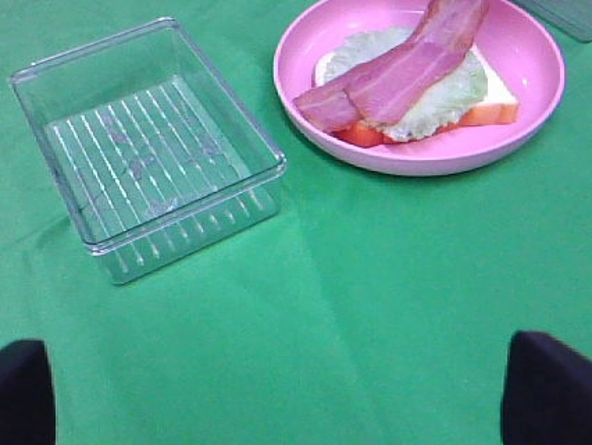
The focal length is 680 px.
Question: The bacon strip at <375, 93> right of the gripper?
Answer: yes

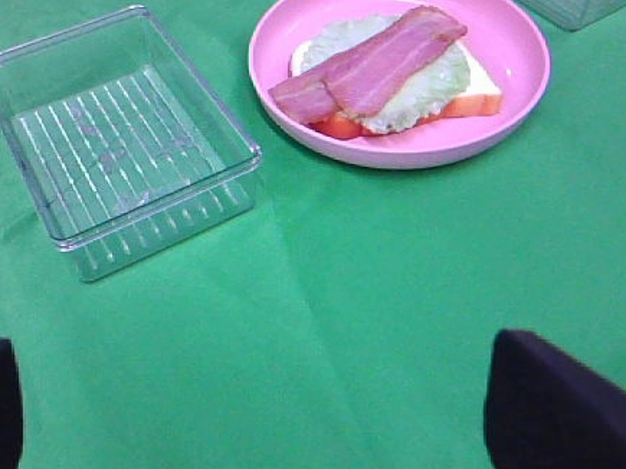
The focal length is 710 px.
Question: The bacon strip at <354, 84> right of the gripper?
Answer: yes

